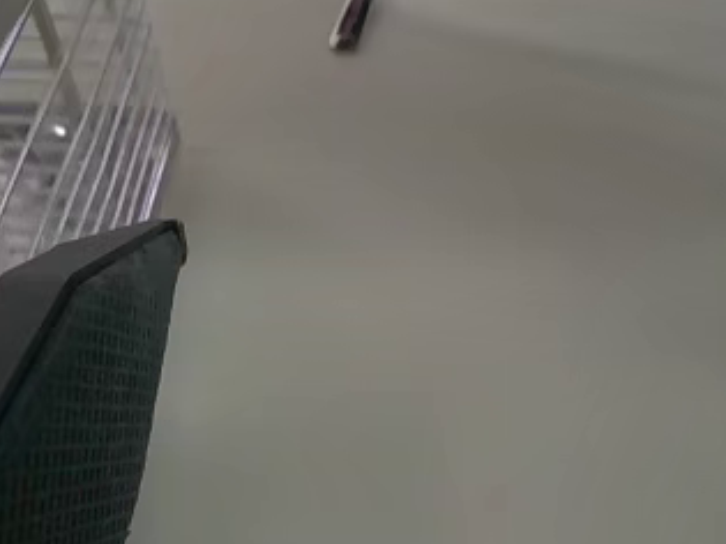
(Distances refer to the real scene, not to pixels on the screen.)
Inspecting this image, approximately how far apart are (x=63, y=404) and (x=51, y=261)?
1.7cm

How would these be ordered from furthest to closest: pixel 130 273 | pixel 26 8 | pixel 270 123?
1. pixel 270 123
2. pixel 26 8
3. pixel 130 273

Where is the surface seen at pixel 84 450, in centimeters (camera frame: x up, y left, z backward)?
(-1.4, 2.2, -7.5)

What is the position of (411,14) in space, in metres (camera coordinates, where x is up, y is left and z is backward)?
(0.108, -0.020, -0.376)

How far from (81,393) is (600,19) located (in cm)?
34.6

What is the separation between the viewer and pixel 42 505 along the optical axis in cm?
6.9

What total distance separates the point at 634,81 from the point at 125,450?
1.033 feet

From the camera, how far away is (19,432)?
65mm

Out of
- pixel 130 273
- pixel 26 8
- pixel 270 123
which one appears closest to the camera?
pixel 130 273

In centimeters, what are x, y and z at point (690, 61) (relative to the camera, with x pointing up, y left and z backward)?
(8.7, -13.5, -36.3)

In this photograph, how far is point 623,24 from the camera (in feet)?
1.23

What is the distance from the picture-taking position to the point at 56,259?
8.4 cm

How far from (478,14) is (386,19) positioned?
0.128 ft

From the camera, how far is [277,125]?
0.34 meters

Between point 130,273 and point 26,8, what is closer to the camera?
point 130,273

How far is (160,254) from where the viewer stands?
0.10 meters

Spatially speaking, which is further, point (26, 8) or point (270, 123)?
point (270, 123)

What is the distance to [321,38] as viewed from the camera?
368mm

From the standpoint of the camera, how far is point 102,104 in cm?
27.8

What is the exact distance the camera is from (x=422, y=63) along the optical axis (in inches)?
14.18

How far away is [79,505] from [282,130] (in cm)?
27.4

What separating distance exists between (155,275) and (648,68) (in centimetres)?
31.1
